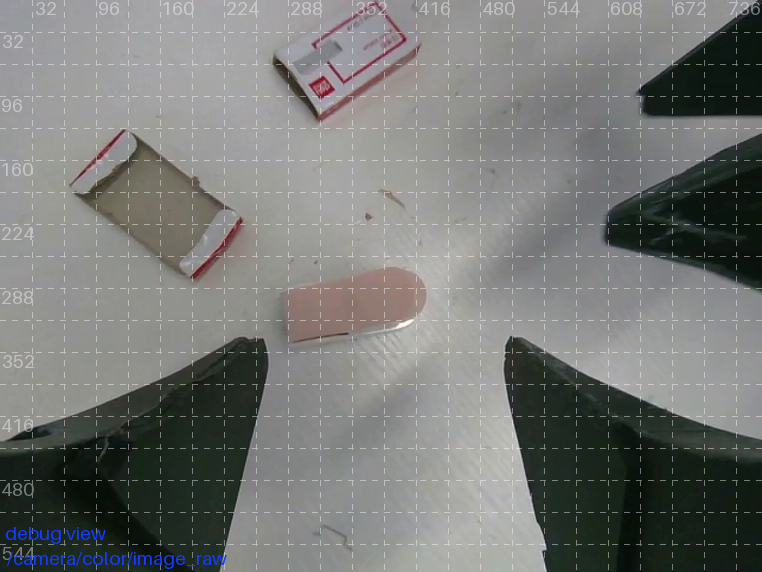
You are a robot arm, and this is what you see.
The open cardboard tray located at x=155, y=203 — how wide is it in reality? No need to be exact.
4 centimeters
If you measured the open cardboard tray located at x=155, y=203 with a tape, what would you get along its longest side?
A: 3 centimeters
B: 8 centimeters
B: 8 centimeters
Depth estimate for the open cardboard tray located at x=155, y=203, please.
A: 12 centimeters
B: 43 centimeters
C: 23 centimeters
C: 23 centimeters
